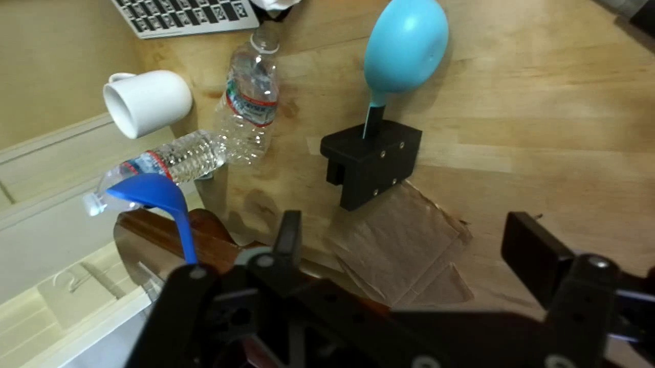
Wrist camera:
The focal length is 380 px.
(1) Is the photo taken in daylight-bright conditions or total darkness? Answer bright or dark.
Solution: Bright
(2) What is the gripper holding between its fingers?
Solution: Nothing that can be seen
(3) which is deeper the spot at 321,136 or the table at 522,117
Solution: the spot at 321,136
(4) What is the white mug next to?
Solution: The white mug is next to the clear plastic bottles.
